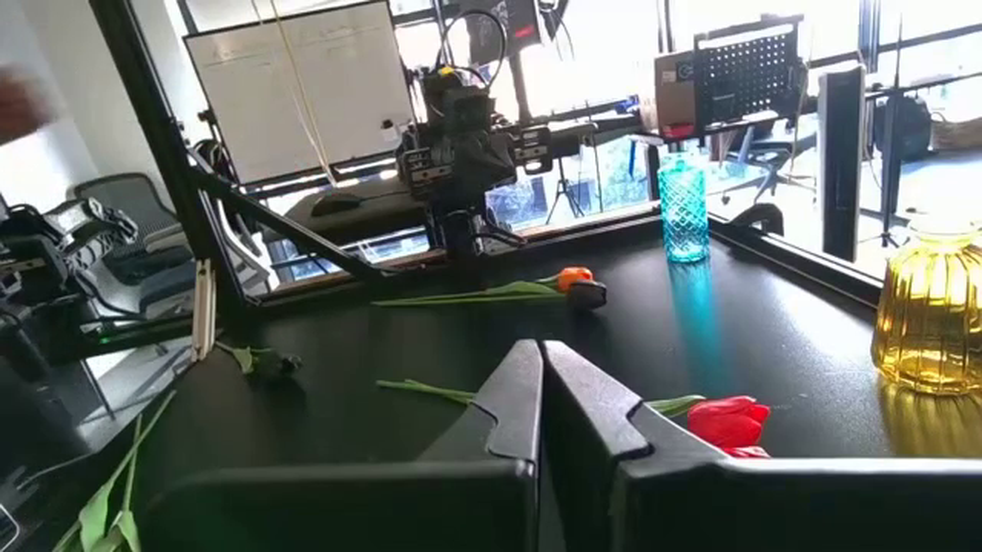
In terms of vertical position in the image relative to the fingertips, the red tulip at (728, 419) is further down.
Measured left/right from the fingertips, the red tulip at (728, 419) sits 12.9cm to the right.
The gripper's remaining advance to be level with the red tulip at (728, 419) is 16.0cm.
